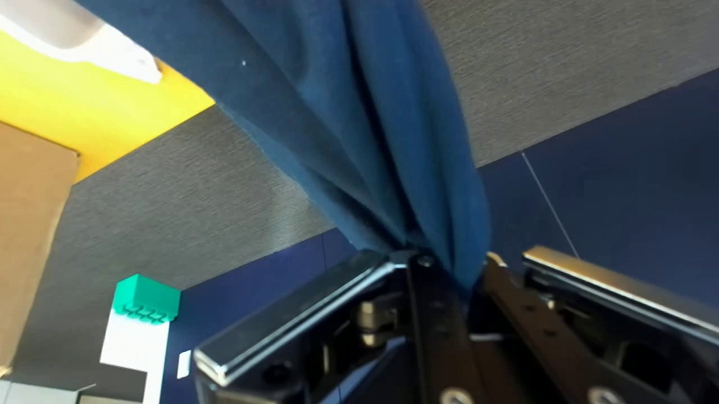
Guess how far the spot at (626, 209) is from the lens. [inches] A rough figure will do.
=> It's roughly 52 in from the lens.
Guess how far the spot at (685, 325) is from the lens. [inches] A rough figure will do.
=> It's roughly 4 in from the lens.
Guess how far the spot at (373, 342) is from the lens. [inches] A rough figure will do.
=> It's roughly 5 in from the lens.
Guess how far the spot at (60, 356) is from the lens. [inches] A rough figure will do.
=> It's roughly 100 in from the lens.
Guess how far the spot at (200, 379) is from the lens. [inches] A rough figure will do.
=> It's roughly 3 in from the lens.
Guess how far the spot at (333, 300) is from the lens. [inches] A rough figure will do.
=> It's roughly 4 in from the lens.
